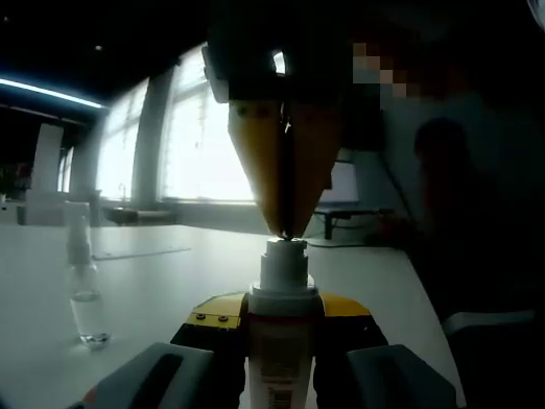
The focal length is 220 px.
pixel (317, 136) camera depth (inches) = 3.3
distance from pixel (317, 136) to pixel (264, 260) (inches) = 2.2
sensor-to-pixel (340, 272) distance (inches) = 14.8
distance to pixel (162, 75) minus distance to pixel (221, 208) (inches) = 21.3
3D distance between pixel (221, 208) and pixel (400, 148) (inches) = 53.5
nearer item, pixel (400, 148) vs pixel (264, 260) = pixel (264, 260)
pixel (291, 285) depth value (inches) = 3.3
pixel (340, 272) / pixel (162, 75) distance (inches) = 122.0
